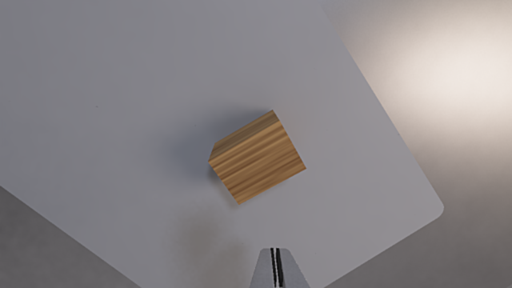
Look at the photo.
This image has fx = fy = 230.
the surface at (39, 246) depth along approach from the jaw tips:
3.5 inches
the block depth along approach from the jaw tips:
2.3 inches
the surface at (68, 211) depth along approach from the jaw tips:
3.5 inches
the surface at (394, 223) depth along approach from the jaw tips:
3.8 inches
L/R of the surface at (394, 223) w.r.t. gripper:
Right
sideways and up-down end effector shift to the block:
Left 0.3 inches; up 0.7 inches
